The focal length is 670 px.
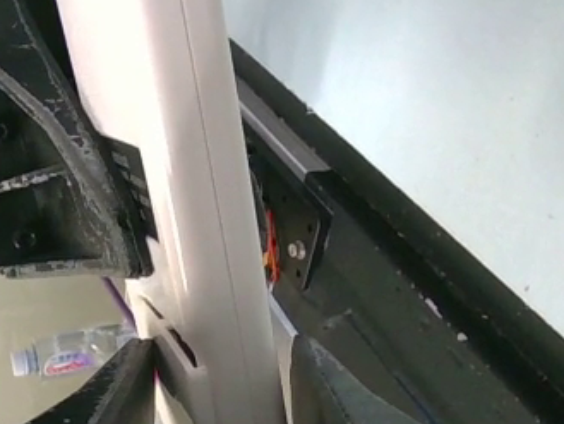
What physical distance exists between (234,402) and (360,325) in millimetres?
333

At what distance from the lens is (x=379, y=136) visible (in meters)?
0.414

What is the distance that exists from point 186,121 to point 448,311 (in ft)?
0.992

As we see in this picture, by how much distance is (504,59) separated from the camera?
1.063 ft

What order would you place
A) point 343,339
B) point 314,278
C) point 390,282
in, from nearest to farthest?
1. point 390,282
2. point 343,339
3. point 314,278

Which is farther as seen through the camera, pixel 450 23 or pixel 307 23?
pixel 307 23

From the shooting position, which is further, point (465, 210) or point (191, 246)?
point (465, 210)

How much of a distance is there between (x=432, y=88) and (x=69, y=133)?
265 mm

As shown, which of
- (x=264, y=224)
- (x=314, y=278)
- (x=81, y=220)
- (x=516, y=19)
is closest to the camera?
(x=81, y=220)

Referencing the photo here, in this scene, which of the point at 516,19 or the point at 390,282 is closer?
the point at 516,19

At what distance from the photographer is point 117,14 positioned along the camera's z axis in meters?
0.099

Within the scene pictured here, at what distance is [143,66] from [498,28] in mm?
267

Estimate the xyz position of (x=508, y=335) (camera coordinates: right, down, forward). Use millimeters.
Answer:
(114, 63, 344)

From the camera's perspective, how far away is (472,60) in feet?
1.120

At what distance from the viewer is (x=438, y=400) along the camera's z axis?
379 mm

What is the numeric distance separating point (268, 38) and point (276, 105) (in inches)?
2.04

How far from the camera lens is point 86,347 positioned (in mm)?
841

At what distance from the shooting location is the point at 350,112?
0.439 meters

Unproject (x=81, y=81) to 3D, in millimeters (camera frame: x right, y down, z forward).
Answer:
(-44, -28, 145)

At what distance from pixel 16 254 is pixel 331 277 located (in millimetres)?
308

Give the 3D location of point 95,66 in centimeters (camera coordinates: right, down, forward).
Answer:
(-3.4, -2.6, 12.2)

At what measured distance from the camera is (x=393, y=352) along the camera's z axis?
1.347 ft

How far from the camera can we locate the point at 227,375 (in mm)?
113
